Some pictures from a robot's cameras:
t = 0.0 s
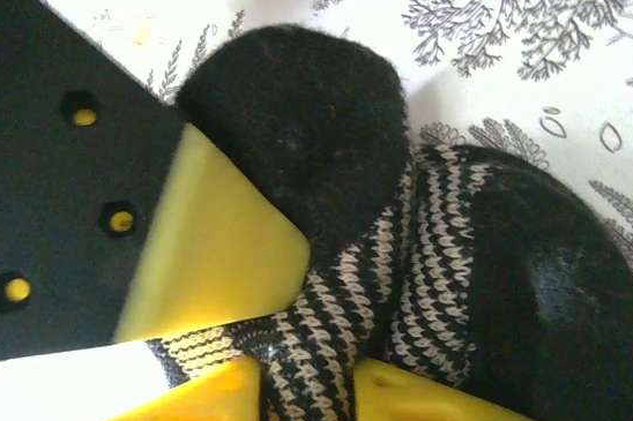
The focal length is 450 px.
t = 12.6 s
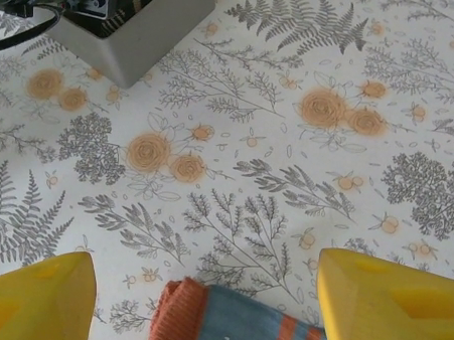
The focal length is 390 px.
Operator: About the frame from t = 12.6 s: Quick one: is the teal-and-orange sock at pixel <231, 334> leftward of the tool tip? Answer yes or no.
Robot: no
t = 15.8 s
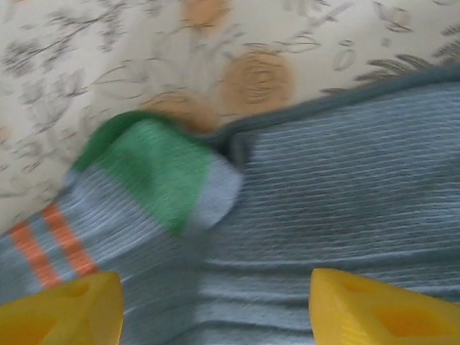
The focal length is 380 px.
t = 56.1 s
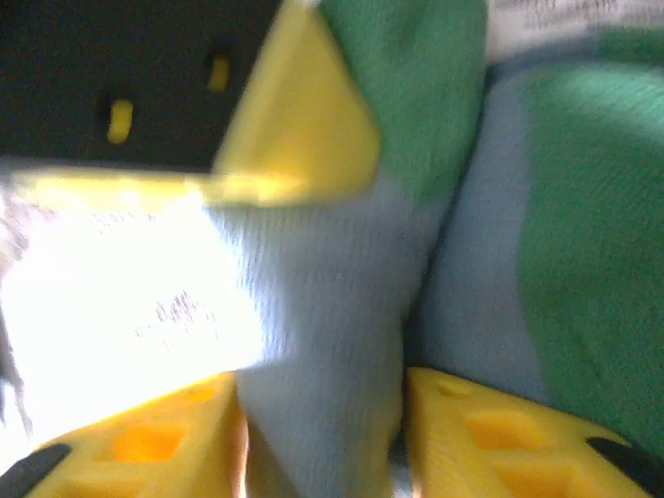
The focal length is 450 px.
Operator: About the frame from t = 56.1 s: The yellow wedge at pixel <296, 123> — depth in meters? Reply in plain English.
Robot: Maybe 0.075 meters.
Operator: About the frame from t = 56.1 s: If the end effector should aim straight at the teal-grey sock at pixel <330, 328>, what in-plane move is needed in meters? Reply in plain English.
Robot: About 0.000 meters right and 0.022 meters up.
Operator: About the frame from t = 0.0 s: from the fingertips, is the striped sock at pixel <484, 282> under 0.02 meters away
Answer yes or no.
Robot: no
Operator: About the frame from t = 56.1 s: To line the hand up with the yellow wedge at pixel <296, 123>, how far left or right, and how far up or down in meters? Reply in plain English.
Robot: 0.005 meters left and 0.056 meters up, then it's aligned.
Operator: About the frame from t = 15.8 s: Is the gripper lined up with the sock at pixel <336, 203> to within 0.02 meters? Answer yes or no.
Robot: no
